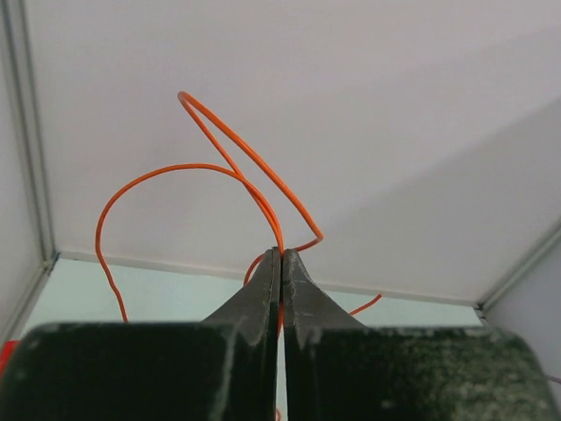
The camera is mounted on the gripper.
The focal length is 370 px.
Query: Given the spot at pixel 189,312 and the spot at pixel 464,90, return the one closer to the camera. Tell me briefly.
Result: Closer: the spot at pixel 464,90
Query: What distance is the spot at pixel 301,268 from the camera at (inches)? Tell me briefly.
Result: It's roughly 4.6 inches from the lens.
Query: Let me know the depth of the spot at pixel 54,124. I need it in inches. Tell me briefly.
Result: Looks like 26.1 inches.
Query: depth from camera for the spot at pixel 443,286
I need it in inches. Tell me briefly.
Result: Somewhere near 41.6 inches.
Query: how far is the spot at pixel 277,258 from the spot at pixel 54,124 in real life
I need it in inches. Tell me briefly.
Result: Close to 27.3 inches.
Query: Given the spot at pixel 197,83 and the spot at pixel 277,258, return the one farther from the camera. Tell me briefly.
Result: The spot at pixel 197,83, by depth.
